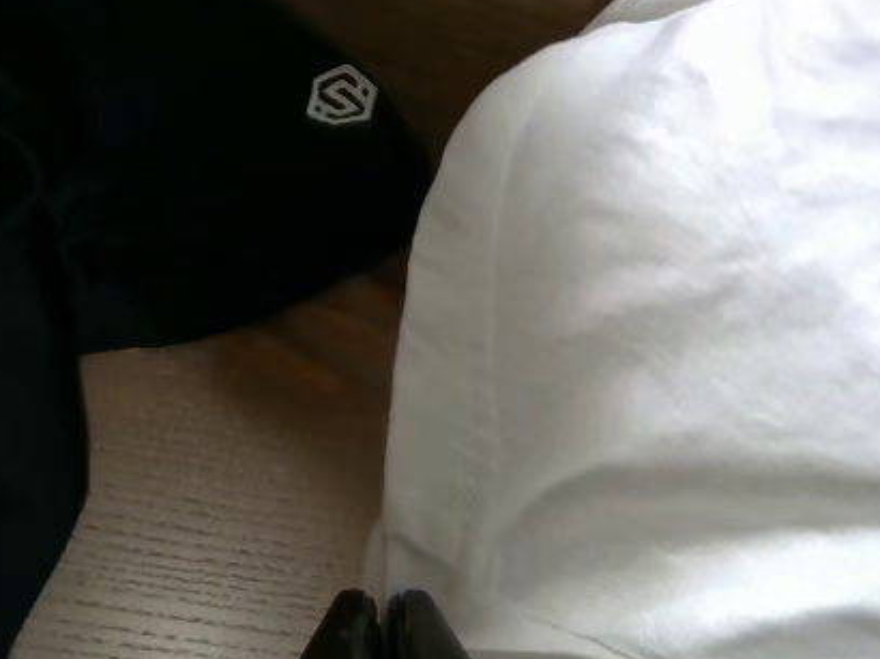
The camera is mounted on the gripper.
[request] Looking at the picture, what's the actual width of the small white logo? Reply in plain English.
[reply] The small white logo has a width of 1.6cm.
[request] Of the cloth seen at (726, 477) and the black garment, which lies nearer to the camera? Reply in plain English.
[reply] Between the black garment and the cloth seen at (726, 477), the nearer to the camera turns out to be the black garment.
